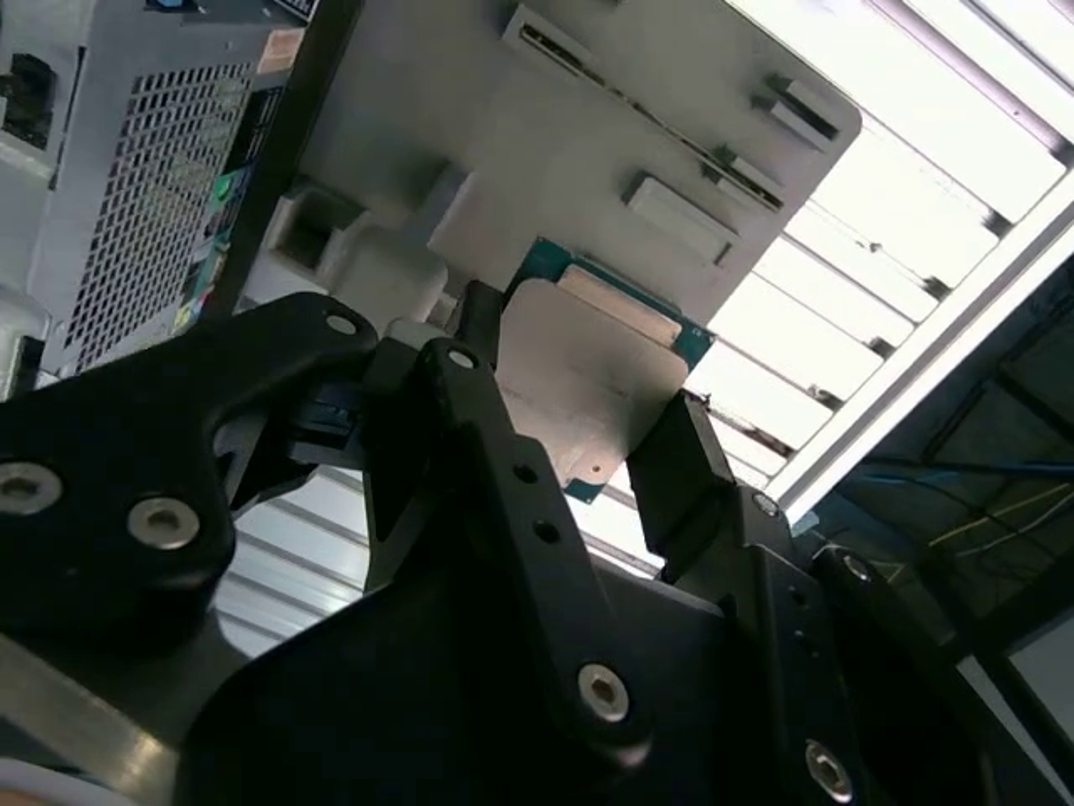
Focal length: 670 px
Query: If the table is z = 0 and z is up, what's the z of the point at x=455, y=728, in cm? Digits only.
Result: 28.8
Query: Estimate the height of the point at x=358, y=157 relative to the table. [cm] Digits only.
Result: 0.0
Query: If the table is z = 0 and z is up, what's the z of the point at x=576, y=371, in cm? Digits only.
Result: 20.1
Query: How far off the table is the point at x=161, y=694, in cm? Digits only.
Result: 29.0
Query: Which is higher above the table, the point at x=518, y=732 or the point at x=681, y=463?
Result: point at x=518, y=732
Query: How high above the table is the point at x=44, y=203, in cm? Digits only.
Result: 16.0
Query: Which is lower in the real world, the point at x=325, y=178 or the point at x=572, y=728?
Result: point at x=325, y=178
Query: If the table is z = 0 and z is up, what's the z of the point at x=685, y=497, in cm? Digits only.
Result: 22.4
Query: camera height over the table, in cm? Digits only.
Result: 32.6
